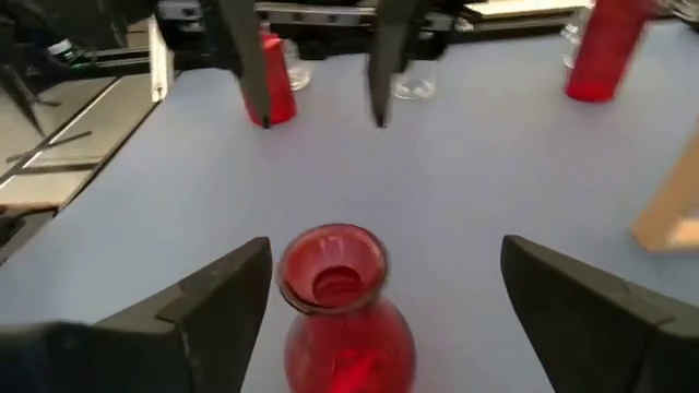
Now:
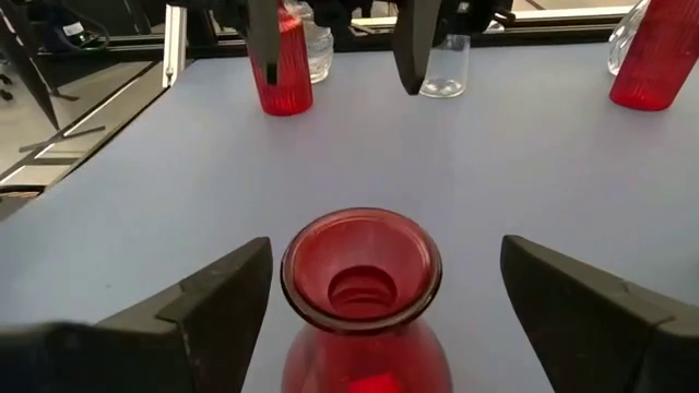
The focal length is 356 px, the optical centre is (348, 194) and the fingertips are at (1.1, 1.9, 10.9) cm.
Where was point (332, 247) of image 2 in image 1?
[313, 254]
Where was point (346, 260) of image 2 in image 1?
[324, 263]
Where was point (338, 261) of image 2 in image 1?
[318, 264]
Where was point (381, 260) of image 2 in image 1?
[349, 261]
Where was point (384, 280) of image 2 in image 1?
[353, 275]
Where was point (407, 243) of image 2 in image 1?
[366, 248]
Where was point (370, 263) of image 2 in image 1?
[341, 264]
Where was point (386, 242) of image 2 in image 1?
[351, 249]
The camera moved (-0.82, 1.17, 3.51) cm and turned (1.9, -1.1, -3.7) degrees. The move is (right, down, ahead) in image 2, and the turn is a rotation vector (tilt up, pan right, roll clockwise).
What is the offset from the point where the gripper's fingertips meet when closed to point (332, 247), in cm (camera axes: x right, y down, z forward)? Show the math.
In image 1: (313, 254)
Lens distortion: small
With the camera's turn undone = (313, 254) rotated by (-1.9, 1.1, 3.7) degrees = (315, 264)
Disparity in x = 315 - 332 = -17 px
Pixels from centre = 315 - 348 = -33 px
Depth = (focal length * move right - pixels from centre * move ahead) / disparity = (356 * (-0.82) - (-33) * 3.51) / (-17) = (-291.92 - (-115.83)) / (-17) = -176.09 / (-17) = 10.4 cm
Right of the camera = (x - centre x) * depth / focal length = (332 - 348) * 10.4 / 356 = -0.5 cm
Down from the camera = (y - centre y) * depth / focal length = (247 - 194) * 10.4 / 356 = 1.5 cm
Offset = (right, down, depth) - fingertips = (-0.5, 1.5, 10.4) - (1.1, 1.9, 10.9) = (-1.6, -0.4, -0.5) cm
Between the fingers? yes
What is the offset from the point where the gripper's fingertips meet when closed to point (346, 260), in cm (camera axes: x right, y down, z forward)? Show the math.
In image 1: (324, 263)
Lens distortion: small
With the camera's turn undone = (324, 263) rotated by (-1.9, 1.1, 3.7) degrees = (326, 274)
Disparity in x = 326 - 346 = -20 px
Pixels from centre = 326 - 348 = -22 px
Depth = (focal length * move right - pixels from centre * move ahead) / disparity = (356 * (-0.82) - (-22) * 3.51) / (-20) = (-291.92 - (-77.22)) / (-20) = -214.7 / (-20) = 10.7 cm
Right of the camera = (x - centre x) * depth / focal length = (346 - 348) * 10.7 / 356 = -0.1 cm
Down from the camera = (y - centre y) * depth / focal length = (260 - 194) * 10.7 / 356 = 2.0 cm
Offset = (right, down, depth) - fingertips = (-0.1, 2.0, 10.7) - (1.1, 1.9, 10.9) = (-1.2, 0.1, -0.2) cm
Between the fingers? yes
